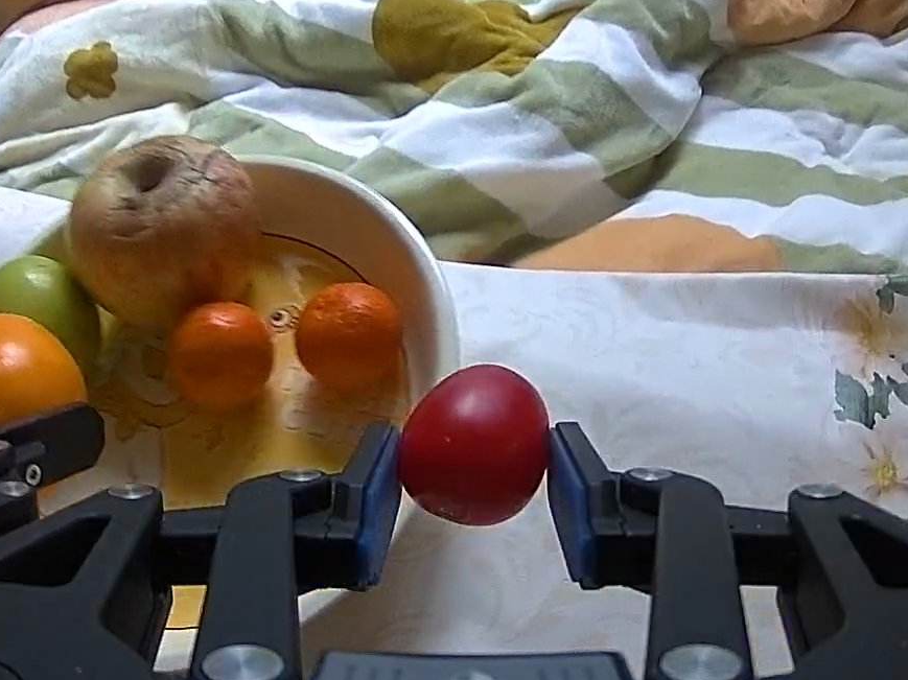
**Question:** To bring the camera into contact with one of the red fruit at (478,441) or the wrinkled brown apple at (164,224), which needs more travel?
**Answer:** the wrinkled brown apple

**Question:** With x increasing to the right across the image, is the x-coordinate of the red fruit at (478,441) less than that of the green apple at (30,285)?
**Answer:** no

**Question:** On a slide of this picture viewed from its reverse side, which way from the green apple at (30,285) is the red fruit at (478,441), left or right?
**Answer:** left

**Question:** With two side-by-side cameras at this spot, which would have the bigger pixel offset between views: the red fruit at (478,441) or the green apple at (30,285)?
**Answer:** the red fruit

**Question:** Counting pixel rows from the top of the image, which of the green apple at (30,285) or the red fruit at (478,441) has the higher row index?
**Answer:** the red fruit

